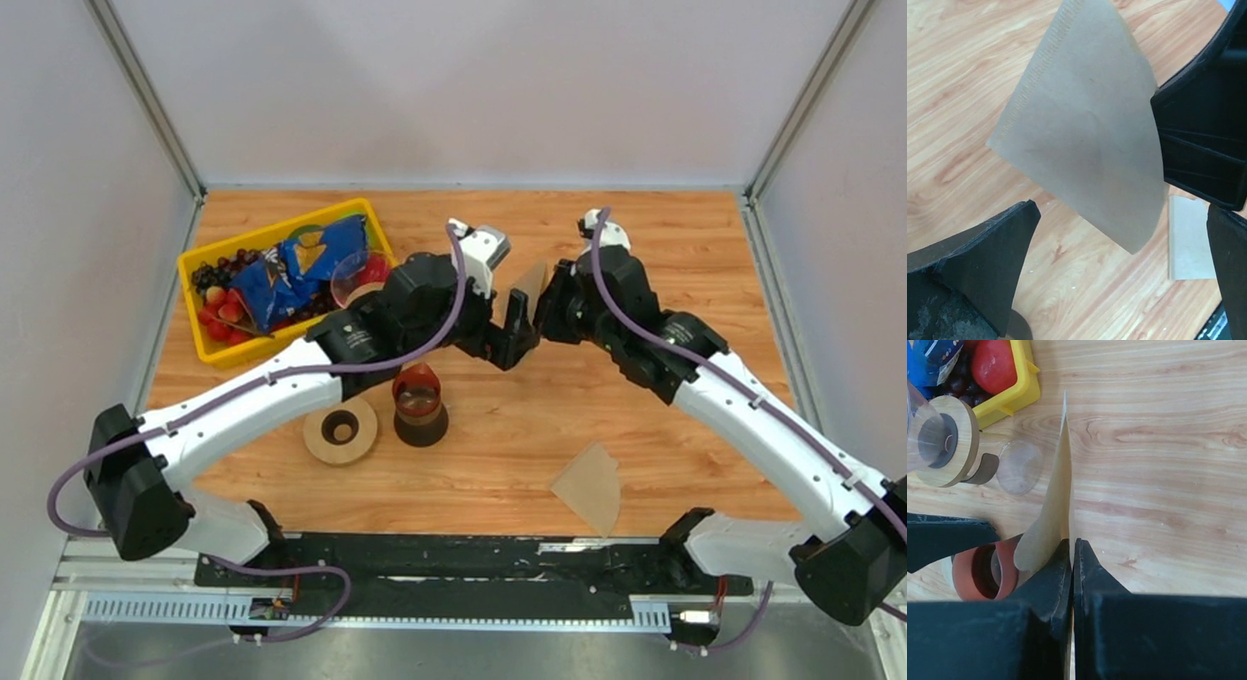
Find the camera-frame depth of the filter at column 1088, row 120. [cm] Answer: Its depth is about 14.7 cm.
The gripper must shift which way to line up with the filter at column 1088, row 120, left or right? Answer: Left, judging by the image.
